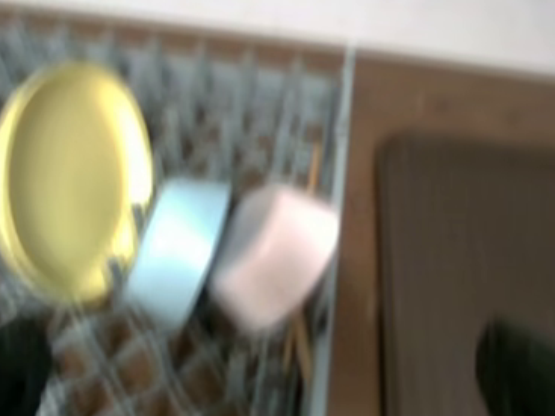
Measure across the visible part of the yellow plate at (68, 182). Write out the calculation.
Real span ≈ 17.7 cm
Opposite edges: (68, 64), (68, 301)
Apparent span = 301 - 64 = 237 px
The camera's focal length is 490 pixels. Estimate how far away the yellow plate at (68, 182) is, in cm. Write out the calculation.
Depth = focal length × real span / apparent span = 490 × 17.7 / 237 = 36.6 cm
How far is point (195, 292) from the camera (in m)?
0.330
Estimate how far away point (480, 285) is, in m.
0.468
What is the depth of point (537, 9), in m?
0.623
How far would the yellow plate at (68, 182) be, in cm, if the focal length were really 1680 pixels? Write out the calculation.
Depth = focal length × real span / apparent span = 1680 × 17.7 / 237 = 125.5 cm
